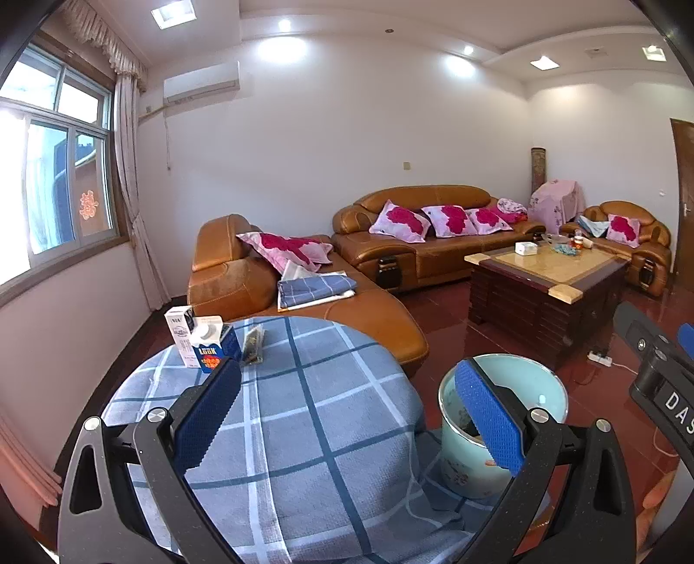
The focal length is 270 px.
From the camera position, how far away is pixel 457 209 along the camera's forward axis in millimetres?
2527

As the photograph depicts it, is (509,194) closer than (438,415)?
No

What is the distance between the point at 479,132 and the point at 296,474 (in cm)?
407.3

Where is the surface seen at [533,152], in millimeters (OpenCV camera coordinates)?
(3146, -2240, 3306)

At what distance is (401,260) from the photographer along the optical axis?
2.023m

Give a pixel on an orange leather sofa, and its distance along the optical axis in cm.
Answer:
(347, 312), 114.6 cm

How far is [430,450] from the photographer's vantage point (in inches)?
18.87

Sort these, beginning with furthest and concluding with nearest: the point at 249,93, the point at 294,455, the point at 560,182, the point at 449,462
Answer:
the point at 560,182 → the point at 249,93 → the point at 449,462 → the point at 294,455

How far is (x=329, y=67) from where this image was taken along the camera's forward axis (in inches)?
88.47

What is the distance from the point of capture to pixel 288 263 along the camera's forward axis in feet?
5.002

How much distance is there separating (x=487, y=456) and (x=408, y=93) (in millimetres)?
3481

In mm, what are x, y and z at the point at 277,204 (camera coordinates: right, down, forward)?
(-709, -817, 2552)

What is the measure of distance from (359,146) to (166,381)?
281.6 cm

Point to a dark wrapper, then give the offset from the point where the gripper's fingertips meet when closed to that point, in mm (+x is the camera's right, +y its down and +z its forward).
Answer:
(253,345), offset (-199, 92, 399)

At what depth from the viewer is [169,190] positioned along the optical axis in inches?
84.59

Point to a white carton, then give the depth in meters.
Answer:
[180,332], 0.457 meters

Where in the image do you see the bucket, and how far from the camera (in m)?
(468, 460), 0.301 m

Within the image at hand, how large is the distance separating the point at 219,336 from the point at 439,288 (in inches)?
79.71

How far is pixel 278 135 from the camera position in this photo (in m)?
2.350

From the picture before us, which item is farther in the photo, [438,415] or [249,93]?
[249,93]

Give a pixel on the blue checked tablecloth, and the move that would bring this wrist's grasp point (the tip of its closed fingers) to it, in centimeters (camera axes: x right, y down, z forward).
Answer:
(304, 417), offset (-6.4, 15.9, 22.6)

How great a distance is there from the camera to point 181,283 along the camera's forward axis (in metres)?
2.439

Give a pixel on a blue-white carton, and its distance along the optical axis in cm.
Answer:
[213, 349], 45.3 cm
